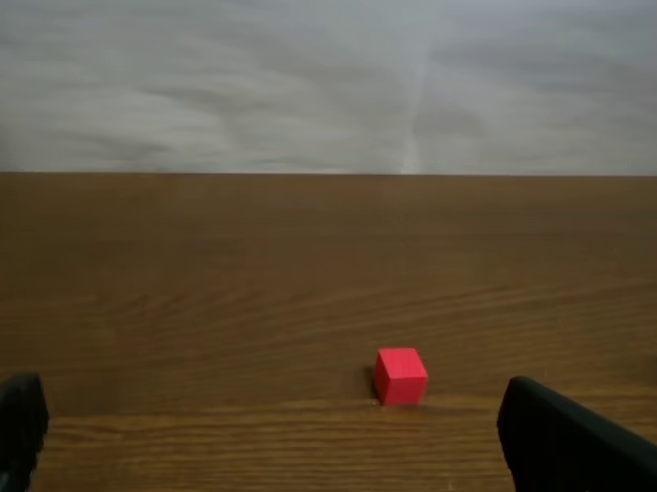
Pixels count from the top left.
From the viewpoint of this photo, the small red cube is 11.9 inches away.
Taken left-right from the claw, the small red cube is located 3.0 inches to the right.
